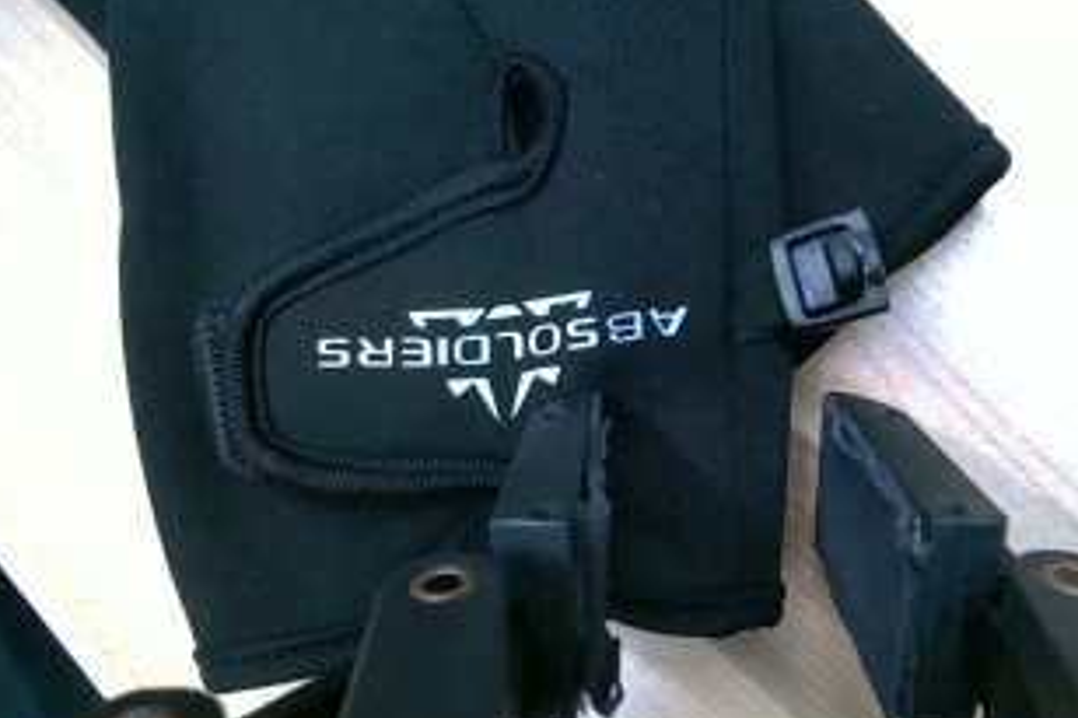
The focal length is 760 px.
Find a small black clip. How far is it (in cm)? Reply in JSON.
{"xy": [824, 253], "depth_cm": 8.9}
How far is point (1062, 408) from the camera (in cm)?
11.1
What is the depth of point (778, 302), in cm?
9.6
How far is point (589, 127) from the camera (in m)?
0.105
